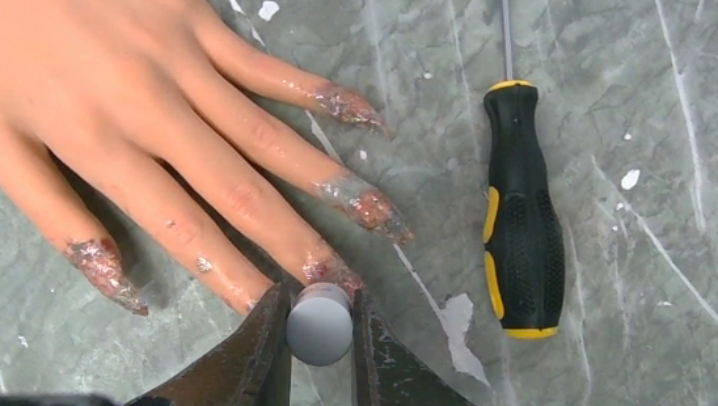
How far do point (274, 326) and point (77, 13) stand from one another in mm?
116

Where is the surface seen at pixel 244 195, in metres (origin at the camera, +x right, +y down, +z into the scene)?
(-0.035, -0.002, 0.174)

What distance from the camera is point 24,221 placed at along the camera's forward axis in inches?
7.54

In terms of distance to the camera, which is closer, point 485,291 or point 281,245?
point 281,245

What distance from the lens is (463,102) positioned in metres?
0.204

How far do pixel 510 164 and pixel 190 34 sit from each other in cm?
11.0

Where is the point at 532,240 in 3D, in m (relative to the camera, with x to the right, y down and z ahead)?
(0.055, 0.012, 0.178)

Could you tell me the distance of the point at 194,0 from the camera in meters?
0.182

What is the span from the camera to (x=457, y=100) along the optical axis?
8.02 inches

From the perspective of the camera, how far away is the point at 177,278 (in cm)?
19.3

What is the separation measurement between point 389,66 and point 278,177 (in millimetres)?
56

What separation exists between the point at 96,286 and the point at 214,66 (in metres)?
0.080

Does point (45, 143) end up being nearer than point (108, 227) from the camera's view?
Yes

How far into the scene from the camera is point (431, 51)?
204 mm

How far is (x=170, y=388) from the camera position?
8.0 centimetres

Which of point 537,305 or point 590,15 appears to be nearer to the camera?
point 537,305

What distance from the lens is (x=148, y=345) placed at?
191 mm
